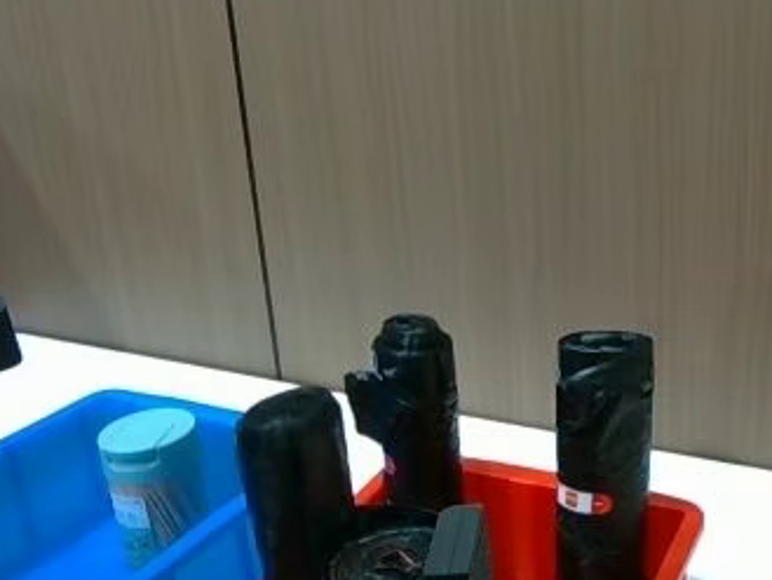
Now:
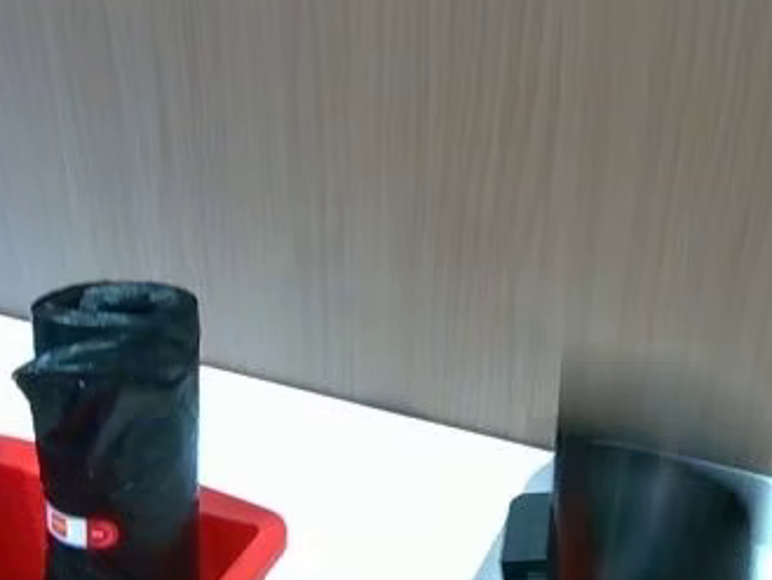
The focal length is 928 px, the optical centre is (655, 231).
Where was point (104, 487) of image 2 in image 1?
[605, 469]
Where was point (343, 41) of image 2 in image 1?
[680, 168]
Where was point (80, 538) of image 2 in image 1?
[587, 507]
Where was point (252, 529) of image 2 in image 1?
[682, 514]
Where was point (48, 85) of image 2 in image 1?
[453, 223]
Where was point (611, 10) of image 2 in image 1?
out of view
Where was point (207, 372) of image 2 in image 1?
hidden
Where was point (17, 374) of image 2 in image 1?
[557, 388]
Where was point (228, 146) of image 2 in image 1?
[588, 256]
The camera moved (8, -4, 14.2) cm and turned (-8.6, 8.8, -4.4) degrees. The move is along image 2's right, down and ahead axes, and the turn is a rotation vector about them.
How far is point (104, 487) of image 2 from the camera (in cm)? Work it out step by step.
Same point in image 1: (605, 469)
Lens distortion: small
Corrected for the turn = (605, 469) rotated by (8.6, -8.8, 4.4) degrees = (450, 318)
Disparity in x = 450 − 104 = 346 px
Pixels from centre = 450 − 655 = -205 px
Depth = (focal length × move right − pixels from centre × move ahead) / disparity = (928 × 8 − (-205) × 14.2) / 346 = (7424 − (-2911)) / 346 = 10335 / 346 = 29.9 cm
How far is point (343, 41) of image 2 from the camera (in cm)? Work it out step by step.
Same point in image 1: (680, 168)
Lens distortion: small
Corrected for the turn = (680, 168) rotated by (8.6, -8.8, 4.4) degrees = (546, 21)
Disparity in x = 546 − 343 = 203 px
Pixels from centre = 546 − 655 = -109 px
Depth = (focal length × move right − pixels from centre × move ahead) / disparity = (928 × 8 − (-109) × 14.2) / 203 = (7424 − (-1547.8)) / 203 = 8971.8 / 203 = 44.2 cm
